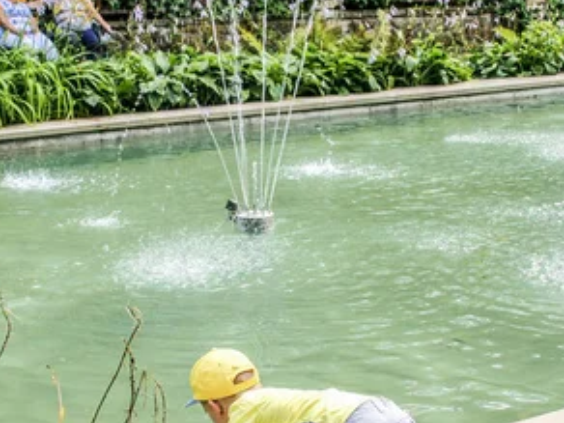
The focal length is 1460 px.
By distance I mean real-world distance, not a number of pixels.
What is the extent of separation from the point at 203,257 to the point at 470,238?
1625mm

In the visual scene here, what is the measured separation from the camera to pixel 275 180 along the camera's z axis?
1095 cm

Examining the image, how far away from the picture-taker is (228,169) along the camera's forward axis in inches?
458

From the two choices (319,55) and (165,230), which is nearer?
(165,230)

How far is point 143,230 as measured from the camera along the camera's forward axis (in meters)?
9.08

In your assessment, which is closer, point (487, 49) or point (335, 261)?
point (335, 261)

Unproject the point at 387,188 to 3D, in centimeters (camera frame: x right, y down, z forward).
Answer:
(76, -17, 1048)

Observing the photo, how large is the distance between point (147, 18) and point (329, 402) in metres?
15.4

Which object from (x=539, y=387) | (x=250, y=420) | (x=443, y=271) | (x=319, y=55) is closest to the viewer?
(x=250, y=420)

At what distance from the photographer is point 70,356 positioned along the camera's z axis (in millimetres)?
6412

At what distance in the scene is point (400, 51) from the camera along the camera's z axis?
51.0 feet

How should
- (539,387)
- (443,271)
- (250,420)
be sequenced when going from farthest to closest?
(443,271), (539,387), (250,420)

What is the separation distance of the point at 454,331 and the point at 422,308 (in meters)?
0.44

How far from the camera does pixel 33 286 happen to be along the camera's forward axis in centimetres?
767

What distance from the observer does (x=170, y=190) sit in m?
10.6

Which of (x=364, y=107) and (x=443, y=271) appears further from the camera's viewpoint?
(x=364, y=107)

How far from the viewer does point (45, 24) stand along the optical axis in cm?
1625

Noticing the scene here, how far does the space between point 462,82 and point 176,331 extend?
9.52 m

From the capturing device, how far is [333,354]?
6374mm

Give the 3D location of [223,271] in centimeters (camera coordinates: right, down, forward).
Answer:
(-32, 33, 798)

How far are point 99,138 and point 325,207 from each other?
3.46m

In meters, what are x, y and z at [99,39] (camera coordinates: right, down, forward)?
(-1.98, -1.87, 15.90)

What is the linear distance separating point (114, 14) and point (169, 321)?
11784mm
